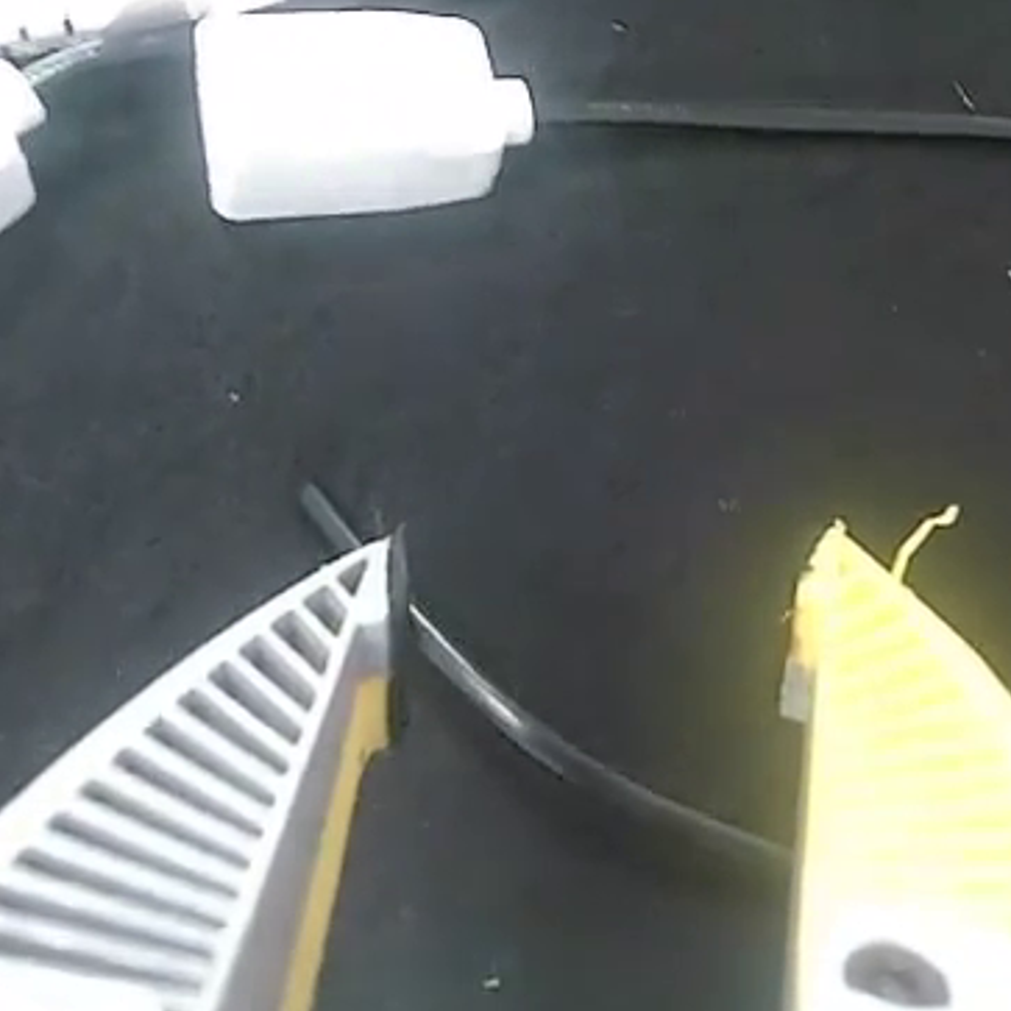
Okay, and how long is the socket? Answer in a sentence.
I'd guess 5.8 cm.
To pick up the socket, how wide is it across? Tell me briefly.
3.6 cm wide.
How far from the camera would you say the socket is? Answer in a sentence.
Its depth is about 21.8 cm.
